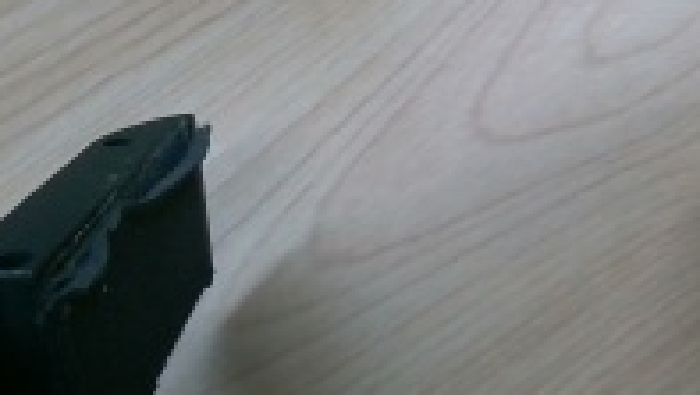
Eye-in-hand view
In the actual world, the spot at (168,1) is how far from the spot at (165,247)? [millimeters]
around 66 mm
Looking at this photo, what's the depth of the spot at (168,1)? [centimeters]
around 13.7 cm
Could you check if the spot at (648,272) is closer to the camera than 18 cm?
yes
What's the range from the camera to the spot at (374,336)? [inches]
around 4.2 in
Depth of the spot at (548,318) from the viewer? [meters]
around 0.103 m
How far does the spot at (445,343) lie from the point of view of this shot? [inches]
around 4.1 in
